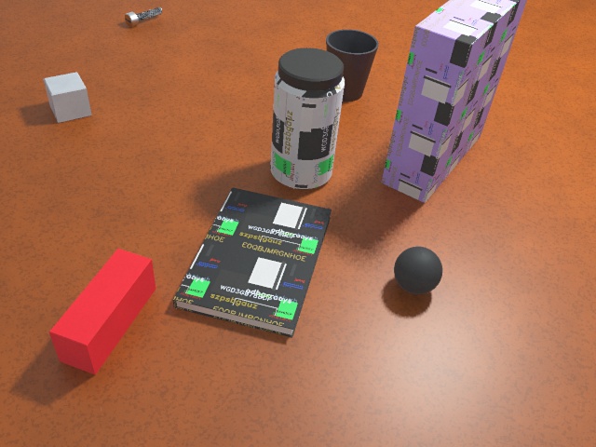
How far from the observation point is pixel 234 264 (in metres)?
0.605

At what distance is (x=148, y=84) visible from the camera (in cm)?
86.4

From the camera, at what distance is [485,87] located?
713 mm

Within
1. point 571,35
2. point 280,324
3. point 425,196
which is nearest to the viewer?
point 280,324

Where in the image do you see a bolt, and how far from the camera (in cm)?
[142,16], 98.7 cm

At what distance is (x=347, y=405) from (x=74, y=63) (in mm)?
663

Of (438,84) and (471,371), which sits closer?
(471,371)

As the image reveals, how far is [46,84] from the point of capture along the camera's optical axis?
767 mm

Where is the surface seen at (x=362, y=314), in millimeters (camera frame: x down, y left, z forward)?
(89, -64, 587)

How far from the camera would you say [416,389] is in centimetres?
53.0

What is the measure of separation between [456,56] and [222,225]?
0.297 metres

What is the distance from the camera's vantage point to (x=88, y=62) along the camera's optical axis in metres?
0.895

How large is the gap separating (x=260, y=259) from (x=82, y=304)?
0.587ft

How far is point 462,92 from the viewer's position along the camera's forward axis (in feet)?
2.062

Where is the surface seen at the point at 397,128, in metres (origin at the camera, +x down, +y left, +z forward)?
(-0.107, -0.113, 0.678)

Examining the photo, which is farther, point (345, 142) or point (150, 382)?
point (345, 142)

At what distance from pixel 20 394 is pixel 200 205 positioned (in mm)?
275

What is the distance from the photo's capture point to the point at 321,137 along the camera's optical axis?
663 millimetres
